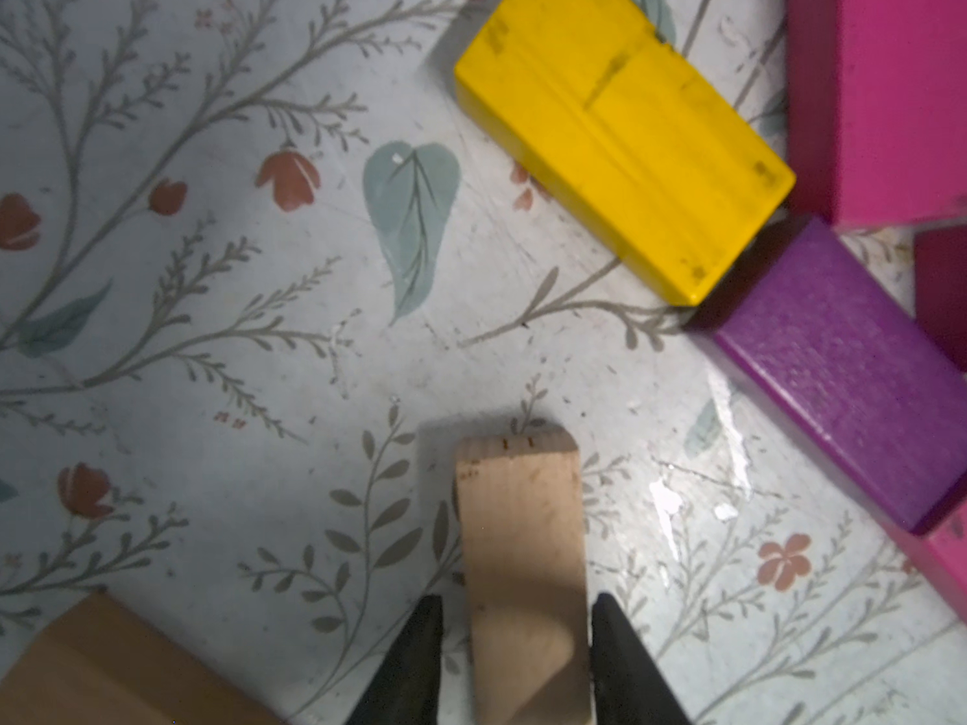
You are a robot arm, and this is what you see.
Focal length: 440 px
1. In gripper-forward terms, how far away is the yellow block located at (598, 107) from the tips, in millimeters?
About 24 mm.
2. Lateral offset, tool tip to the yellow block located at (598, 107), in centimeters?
1.4 cm to the right.
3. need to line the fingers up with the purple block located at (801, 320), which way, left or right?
Right.
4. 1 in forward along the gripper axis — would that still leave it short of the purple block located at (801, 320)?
No.
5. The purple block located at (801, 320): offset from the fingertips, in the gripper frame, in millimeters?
54 mm to the right, 59 mm up, 15 mm forward.
